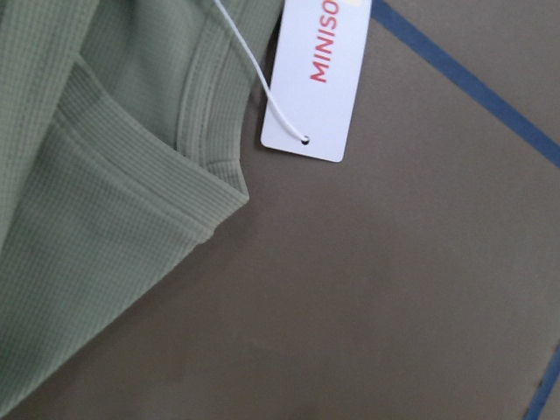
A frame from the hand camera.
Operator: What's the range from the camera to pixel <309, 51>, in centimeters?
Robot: 17.6 cm
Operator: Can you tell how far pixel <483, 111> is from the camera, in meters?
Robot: 0.206 m
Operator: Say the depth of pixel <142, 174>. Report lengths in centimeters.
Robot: 15.8 cm
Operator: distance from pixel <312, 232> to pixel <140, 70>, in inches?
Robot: 3.8 in
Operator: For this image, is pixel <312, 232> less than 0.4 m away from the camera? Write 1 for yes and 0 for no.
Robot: 1
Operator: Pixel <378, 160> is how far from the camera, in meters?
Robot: 0.190 m
